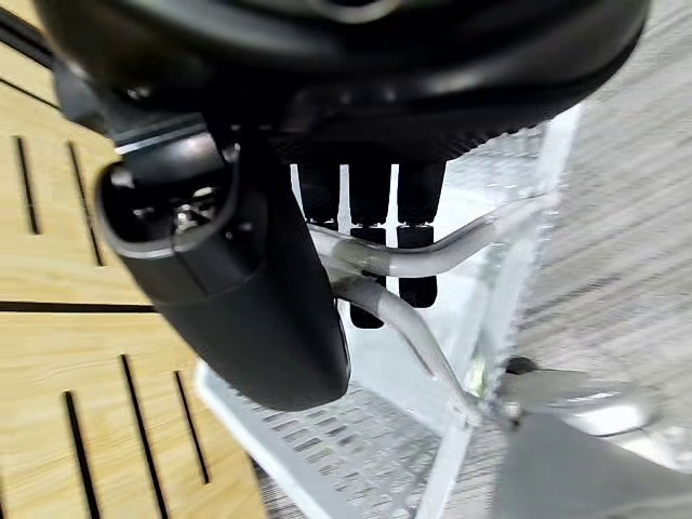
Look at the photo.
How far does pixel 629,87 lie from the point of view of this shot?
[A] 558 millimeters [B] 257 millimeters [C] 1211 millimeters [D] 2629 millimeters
[A]
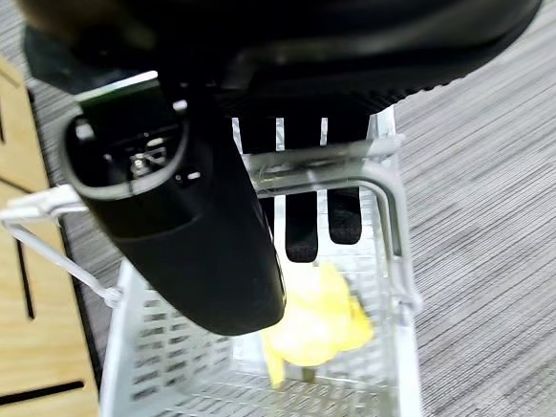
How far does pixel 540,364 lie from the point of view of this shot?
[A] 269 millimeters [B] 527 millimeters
[B]
